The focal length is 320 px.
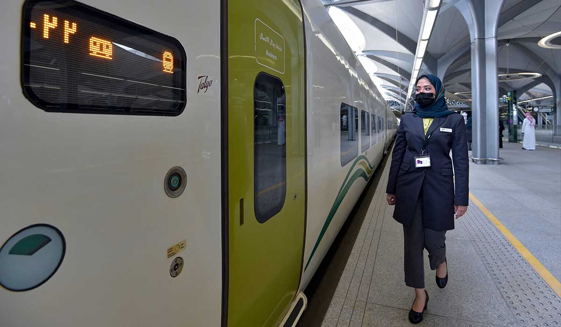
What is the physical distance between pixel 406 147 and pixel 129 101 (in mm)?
2133

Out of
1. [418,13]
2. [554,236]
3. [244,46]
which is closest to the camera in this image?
[244,46]

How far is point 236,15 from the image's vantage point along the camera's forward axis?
1.40 meters

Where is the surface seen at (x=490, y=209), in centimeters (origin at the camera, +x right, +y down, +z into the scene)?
(345, 76, 529)

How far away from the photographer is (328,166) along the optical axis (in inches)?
113

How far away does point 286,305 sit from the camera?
213cm

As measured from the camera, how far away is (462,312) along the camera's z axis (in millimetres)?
2525

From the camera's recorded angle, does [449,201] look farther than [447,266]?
No

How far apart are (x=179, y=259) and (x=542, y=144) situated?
26.5 metres

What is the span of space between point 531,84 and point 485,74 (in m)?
30.1

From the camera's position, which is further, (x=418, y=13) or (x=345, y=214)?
(x=418, y=13)

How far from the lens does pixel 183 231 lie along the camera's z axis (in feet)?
3.62

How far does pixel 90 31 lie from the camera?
828 millimetres

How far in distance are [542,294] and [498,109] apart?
9.78m

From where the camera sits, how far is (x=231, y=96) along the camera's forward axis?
1365 mm

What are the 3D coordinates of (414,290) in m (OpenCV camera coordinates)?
(1.19, 1.13, 2.86)

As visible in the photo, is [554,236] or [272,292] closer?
[272,292]

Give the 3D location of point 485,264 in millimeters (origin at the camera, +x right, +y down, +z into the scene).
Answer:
(2098, 1033, 3301)

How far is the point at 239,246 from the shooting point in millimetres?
1428

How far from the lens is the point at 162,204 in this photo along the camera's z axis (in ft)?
3.33

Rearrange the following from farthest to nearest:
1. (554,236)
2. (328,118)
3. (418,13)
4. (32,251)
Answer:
(418,13) → (554,236) → (328,118) → (32,251)

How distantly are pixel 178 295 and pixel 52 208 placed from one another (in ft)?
1.74

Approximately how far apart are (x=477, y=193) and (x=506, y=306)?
4.52 m
